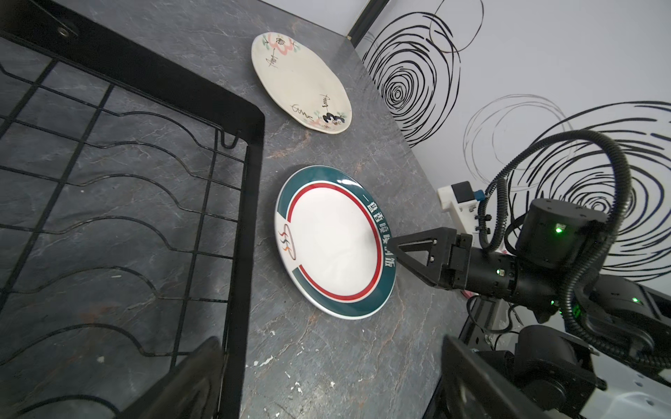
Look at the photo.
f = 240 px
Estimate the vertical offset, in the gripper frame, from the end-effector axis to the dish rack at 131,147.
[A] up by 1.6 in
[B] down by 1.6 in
A
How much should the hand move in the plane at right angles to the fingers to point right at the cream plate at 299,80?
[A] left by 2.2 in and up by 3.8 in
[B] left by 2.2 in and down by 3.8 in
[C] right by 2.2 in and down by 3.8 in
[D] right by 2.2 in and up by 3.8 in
A
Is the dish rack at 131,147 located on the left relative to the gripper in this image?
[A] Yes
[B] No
A
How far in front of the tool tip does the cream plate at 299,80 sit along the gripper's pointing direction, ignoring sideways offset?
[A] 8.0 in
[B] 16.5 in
B
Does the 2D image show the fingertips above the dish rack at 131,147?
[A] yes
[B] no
B
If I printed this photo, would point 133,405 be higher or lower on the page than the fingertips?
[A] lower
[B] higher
A
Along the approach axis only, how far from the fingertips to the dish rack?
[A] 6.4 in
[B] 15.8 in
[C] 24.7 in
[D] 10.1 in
A
